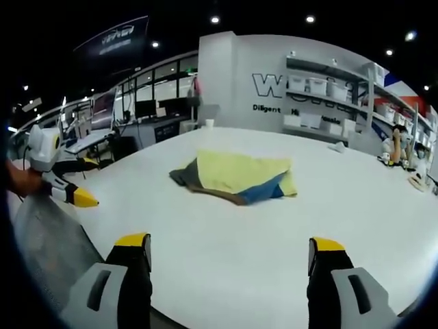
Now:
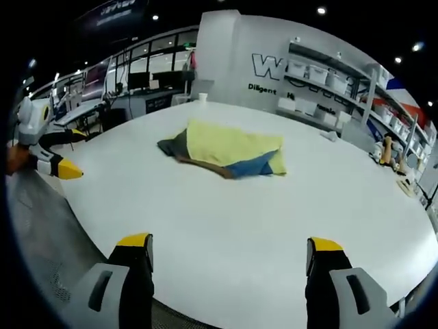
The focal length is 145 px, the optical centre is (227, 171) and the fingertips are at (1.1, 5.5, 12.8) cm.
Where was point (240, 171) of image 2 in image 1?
[252, 197]
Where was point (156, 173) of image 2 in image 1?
[170, 203]
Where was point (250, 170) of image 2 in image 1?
[261, 194]
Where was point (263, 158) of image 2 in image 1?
[273, 181]
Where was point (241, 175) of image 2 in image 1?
[253, 200]
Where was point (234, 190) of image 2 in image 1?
[247, 216]
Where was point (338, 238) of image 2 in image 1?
[344, 242]
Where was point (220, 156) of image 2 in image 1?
[231, 183]
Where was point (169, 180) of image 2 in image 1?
[183, 210]
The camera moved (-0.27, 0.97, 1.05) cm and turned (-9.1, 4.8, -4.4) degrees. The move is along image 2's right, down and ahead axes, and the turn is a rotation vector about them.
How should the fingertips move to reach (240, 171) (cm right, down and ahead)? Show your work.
In image 1: (252, 197)
Lens distortion: small
With the camera's turn undone = (252, 197) rotated by (9.1, -4.8, 4.4) degrees = (238, 175)
Disparity in y = 175 − 171 = 4 px, too small to triangulate
Estimated depth ≈ 31.8 cm
Right of the camera = (x − centre x) × depth ÷ focal length = (240 − 227) × 31.8 ÷ 145 = 2.9 cm
Down from the camera = (y − centre y) × depth ÷ focal length = (171 − 171) × 31.8 ÷ 145 = 0.0 cm
From the fingertips = (right, down, depth) − fingertips = (2.9, 0.0, 31.8) − (1.1, 5.5, 12.8) = (1.8, -5.5, 19.0) cm
Between the fingers? no
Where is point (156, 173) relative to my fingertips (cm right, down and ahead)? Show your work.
In image 1: (170, 203)
Lens distortion: small
With the camera's turn undone = (170, 203) rotated by (9.1, -4.8, 4.4) degrees = (155, 175)
Disparity in y = 175 − 173 = 2 px, too small to triangulate
Estimated depth ≈ 28.9 cm
Right of the camera ≈ -15.5 cm
Down from the camera ≈ 0.6 cm
From the fingertips = (right, down, depth) − fingertips = (-15.5, 0.6, 28.9) − (1.1, 5.5, 12.8) = (-16.6, -4.9, 16.1) cm
Between the fingers? no
